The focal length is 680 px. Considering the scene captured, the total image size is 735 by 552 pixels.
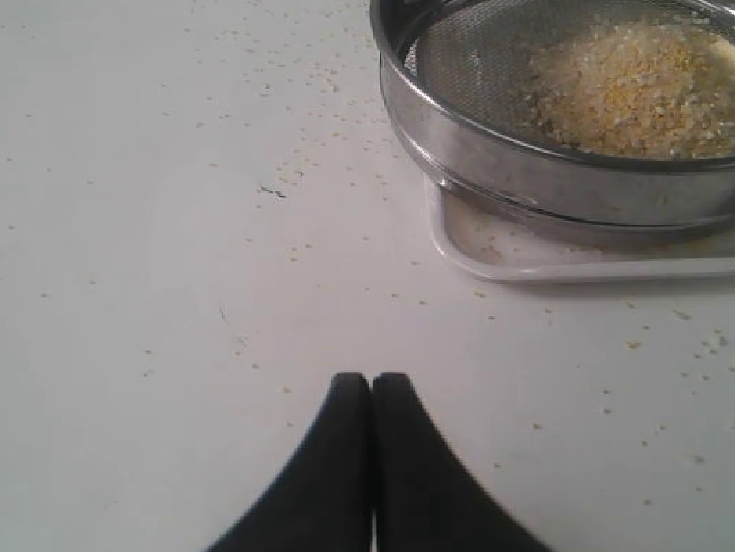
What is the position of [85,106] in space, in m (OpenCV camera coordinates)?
(-0.155, -0.094, 0.372)

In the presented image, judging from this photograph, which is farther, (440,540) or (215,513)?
(215,513)

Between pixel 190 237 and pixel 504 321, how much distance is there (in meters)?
0.141

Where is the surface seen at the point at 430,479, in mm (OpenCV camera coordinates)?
(8, 24, 83)

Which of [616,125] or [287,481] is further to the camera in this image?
[616,125]

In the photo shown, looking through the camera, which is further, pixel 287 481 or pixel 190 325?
pixel 190 325

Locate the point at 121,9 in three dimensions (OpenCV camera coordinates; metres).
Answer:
(-0.159, -0.172, 0.434)

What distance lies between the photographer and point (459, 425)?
0.237 metres

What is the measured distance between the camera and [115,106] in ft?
1.213

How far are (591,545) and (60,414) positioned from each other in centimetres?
18.5

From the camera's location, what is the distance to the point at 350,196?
31.1cm

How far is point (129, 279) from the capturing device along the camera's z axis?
290 mm

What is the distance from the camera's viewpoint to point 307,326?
10.54 inches

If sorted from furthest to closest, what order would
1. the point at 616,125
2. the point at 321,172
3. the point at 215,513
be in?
the point at 321,172 → the point at 616,125 → the point at 215,513

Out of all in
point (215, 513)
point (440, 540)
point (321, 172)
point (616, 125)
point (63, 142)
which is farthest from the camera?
point (63, 142)

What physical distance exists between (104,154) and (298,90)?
4.16 inches

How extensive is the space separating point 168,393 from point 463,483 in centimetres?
19.1

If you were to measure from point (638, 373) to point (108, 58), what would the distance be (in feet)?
1.096

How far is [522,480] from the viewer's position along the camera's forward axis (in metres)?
0.223

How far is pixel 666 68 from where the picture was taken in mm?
291

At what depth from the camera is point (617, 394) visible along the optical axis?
0.787 ft

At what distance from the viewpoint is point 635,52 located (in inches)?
11.88

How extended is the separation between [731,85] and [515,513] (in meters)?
0.204
